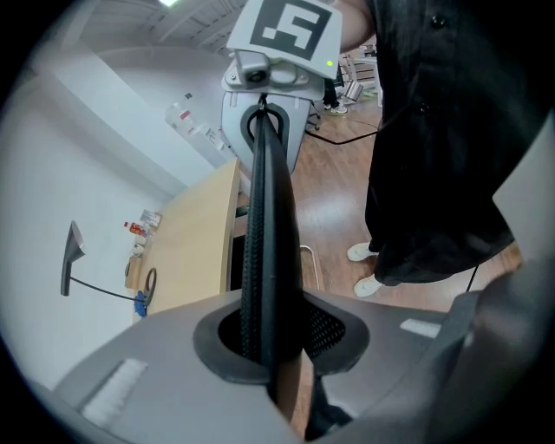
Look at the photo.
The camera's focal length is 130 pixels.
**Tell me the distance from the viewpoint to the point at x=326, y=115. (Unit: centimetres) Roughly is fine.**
174 centimetres.

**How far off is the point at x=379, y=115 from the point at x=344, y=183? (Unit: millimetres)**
1469 millimetres.

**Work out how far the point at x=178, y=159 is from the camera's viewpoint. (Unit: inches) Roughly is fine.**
42 inches.

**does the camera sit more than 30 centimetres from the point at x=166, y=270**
Yep.

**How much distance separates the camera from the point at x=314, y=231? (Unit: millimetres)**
1079 millimetres.

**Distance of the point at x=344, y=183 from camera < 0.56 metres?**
Nope.

